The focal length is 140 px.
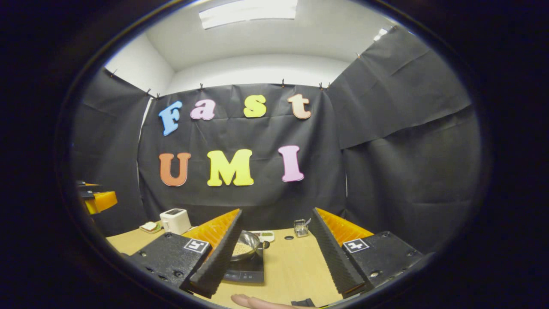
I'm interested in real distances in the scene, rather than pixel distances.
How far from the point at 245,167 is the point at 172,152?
0.663 m

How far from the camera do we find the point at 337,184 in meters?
1.014

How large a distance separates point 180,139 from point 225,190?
63.8 centimetres

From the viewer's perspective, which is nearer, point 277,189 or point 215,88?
point 277,189

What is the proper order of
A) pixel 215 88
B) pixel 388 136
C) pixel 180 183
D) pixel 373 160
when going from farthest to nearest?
pixel 215 88
pixel 180 183
pixel 373 160
pixel 388 136

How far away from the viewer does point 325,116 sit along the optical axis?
3.795ft

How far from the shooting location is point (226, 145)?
3.484 ft

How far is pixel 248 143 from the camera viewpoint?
1083 millimetres

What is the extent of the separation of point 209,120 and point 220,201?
0.777 meters

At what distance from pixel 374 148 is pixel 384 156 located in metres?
0.098

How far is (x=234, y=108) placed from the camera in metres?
1.139

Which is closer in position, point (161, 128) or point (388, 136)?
point (388, 136)

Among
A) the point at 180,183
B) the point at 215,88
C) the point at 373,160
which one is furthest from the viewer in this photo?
the point at 215,88

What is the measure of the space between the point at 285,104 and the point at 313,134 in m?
0.408

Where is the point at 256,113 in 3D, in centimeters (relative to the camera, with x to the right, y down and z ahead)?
(-17.2, -44.2, 114.5)

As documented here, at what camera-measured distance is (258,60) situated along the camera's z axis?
139.5 cm

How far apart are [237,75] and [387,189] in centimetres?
179.6

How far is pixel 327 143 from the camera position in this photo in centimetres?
109.5

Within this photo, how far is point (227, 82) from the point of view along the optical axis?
1.218 m

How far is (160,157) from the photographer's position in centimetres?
86.0

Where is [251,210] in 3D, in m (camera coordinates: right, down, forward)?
(-0.187, 0.452, 0.959)

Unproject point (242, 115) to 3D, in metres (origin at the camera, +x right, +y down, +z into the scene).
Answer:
(-0.289, -0.421, 1.135)

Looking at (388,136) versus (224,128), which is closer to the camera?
(388,136)
